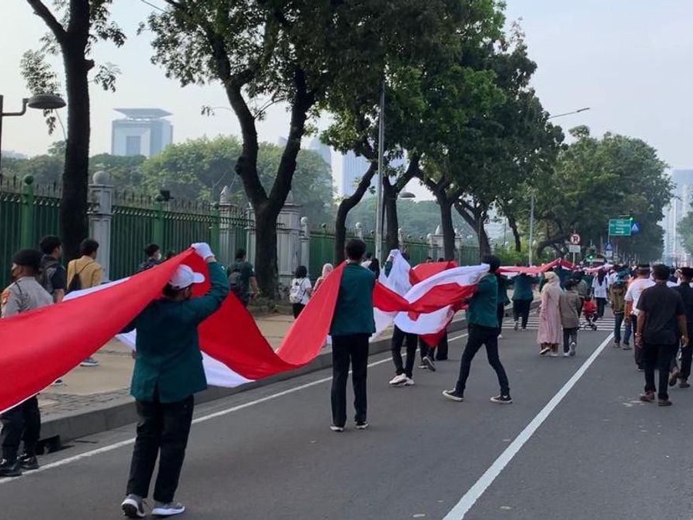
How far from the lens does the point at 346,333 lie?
10.4 metres

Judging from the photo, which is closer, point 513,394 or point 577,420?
point 577,420

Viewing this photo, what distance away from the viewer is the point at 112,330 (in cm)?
670

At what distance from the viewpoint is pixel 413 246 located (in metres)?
45.6

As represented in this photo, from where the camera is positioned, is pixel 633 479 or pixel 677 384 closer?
pixel 633 479

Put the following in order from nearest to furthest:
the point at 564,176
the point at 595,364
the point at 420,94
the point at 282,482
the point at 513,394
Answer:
the point at 282,482 < the point at 513,394 < the point at 595,364 < the point at 420,94 < the point at 564,176

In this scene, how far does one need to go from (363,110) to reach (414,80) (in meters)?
2.31

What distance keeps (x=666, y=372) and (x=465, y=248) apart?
45.6 meters

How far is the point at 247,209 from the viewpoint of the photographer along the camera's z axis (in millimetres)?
30150

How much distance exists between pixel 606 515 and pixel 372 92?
64.0ft

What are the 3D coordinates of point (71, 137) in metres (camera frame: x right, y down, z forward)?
(-4.72, -2.11, 17.81)

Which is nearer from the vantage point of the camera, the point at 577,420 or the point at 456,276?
the point at 577,420

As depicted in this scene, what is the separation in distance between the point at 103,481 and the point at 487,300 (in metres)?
5.89

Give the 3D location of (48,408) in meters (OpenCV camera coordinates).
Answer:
(-3.00, 1.49, 10.41)

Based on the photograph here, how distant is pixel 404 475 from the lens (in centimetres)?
809

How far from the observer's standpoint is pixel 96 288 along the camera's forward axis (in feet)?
24.2

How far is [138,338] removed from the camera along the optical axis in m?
6.84

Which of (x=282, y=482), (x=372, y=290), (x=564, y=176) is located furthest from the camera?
(x=564, y=176)

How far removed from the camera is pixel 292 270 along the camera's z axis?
32.0 m

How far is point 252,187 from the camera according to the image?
27.3m

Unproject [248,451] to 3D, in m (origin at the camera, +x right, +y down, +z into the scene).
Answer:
(-0.87, 1.71, 9.18)

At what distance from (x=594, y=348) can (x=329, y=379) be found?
8.08 metres

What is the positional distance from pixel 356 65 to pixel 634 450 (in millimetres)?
15239
